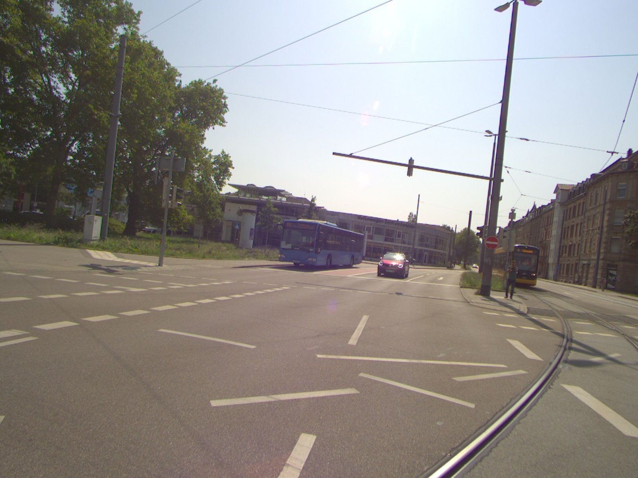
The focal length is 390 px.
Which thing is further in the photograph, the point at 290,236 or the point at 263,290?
the point at 290,236

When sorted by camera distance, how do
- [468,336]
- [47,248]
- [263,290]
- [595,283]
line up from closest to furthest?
[468,336] < [263,290] < [47,248] < [595,283]

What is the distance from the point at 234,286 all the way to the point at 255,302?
10.2 ft

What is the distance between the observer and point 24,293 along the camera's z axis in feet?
23.4

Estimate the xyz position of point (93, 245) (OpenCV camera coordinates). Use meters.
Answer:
(-10.25, 0.31, 18.30)

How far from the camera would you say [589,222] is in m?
60.2

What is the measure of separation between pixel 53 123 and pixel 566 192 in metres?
81.5

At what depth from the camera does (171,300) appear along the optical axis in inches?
321

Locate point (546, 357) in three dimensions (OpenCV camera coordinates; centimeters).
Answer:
(405, 203, 682)

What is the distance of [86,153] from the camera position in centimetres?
2938

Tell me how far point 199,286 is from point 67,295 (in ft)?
12.5

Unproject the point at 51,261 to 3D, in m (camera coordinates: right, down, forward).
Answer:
(-8.34, 0.70, 12.58)

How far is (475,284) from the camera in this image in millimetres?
22381

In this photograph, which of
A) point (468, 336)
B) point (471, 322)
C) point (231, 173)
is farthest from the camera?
point (231, 173)

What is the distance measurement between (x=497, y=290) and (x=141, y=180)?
29.7 m

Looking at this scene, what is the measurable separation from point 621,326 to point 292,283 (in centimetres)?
1146

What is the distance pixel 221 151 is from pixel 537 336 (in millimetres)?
40538

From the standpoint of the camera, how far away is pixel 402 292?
51.9ft

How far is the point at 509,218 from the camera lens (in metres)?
23.4

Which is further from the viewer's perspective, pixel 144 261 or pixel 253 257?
pixel 253 257

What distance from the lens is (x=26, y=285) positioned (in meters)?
8.18

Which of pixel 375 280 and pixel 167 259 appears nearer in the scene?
pixel 167 259

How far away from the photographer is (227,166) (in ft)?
142
